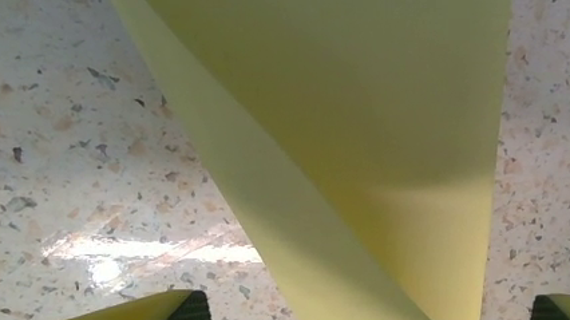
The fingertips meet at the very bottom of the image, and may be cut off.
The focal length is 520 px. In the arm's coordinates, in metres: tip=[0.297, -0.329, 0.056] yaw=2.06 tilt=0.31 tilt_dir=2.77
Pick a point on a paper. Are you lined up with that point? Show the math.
Paper: at (333, 102)
Spot straight below the gripper: (351, 270)
Gap right in the image ≈ -0.001 m
Gap up in the image ≈ 0.032 m
Image right, in the arm's axes = (cos(yaw), sin(yaw)) = (cos(2.06), sin(2.06)) = (-0.470, 0.883)
Image up, in the arm's axes = (-sin(yaw), cos(yaw)) = (-0.883, -0.470)
Move = gap right * image right + gap up * image up = -0.001 * (-0.470, 0.883) + 0.032 * (-0.883, -0.470) = (-0.028, -0.016) m
Goal = tip + move = (0.297, -0.329) + (-0.028, -0.016) = (0.269, -0.345) m
Length of the move = sqrt((-0.028)^2 + (-0.016)^2) = 0.032 m
Lined up (within 0.02 m)? 0.032 >= 0.02, so no
